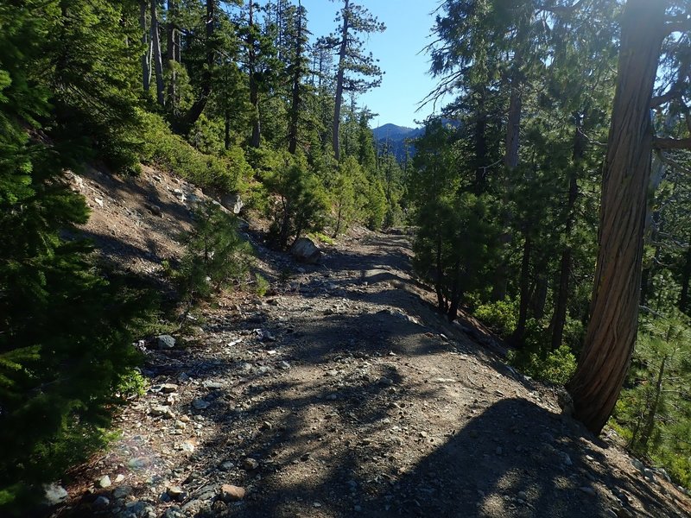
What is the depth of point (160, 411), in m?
4.24
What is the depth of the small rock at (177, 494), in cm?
323.4
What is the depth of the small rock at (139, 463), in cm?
347.9
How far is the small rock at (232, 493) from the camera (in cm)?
319.7
